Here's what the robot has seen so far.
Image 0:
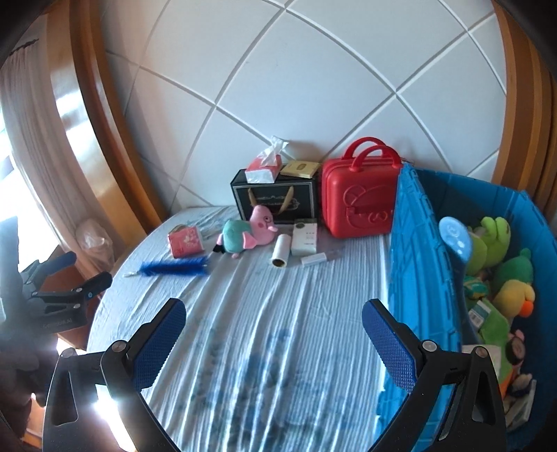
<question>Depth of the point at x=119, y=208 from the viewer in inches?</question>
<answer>36.1</answer>
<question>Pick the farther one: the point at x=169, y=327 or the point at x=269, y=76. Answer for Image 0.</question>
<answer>point at x=269, y=76</answer>
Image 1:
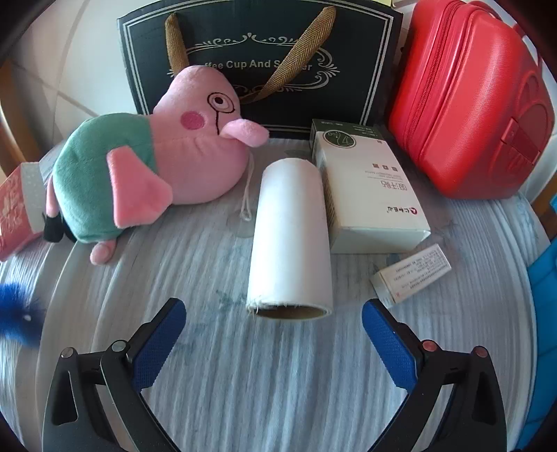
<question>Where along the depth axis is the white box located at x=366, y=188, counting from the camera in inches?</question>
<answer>5.6</answer>
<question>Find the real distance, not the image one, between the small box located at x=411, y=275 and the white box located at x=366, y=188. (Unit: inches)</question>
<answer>2.8</answer>
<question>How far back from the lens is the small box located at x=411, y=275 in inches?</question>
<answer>5.1</answer>
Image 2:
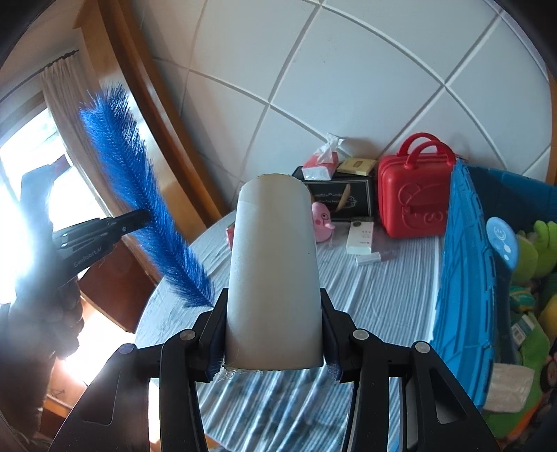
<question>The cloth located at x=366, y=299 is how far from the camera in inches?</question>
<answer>19.4</answer>
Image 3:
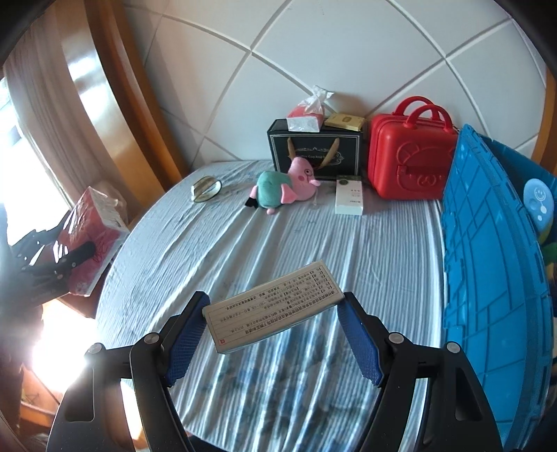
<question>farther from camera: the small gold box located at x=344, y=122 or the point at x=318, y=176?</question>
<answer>point at x=318, y=176</answer>
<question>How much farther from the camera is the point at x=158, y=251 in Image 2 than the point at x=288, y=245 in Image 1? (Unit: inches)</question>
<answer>4.7</answer>
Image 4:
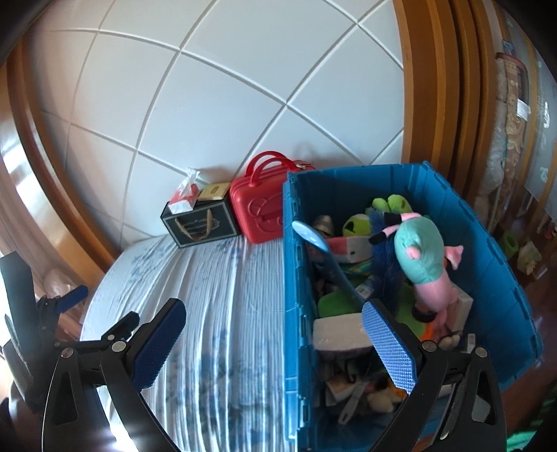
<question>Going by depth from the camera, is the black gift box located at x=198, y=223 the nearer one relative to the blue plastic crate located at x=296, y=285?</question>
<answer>no</answer>
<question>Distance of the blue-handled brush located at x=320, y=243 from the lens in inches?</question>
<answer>12.6</answer>
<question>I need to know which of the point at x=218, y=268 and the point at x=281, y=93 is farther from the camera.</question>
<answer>point at x=218, y=268</answer>
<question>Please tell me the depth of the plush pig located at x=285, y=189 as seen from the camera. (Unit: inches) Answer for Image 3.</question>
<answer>22.7</answer>
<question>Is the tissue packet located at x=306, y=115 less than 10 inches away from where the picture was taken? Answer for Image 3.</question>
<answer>no</answer>
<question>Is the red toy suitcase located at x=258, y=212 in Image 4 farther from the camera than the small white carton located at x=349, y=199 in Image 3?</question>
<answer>yes</answer>
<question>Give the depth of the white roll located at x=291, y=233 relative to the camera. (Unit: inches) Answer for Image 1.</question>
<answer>4.4</answer>
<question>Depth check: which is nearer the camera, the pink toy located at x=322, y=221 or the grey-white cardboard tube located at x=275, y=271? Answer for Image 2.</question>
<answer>grey-white cardboard tube</answer>
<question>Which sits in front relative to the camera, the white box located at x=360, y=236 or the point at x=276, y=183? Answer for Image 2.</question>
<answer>point at x=276, y=183</answer>
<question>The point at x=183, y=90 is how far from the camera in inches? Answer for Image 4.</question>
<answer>21.9</answer>
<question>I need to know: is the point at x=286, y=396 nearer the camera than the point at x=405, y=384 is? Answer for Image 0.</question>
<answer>no</answer>
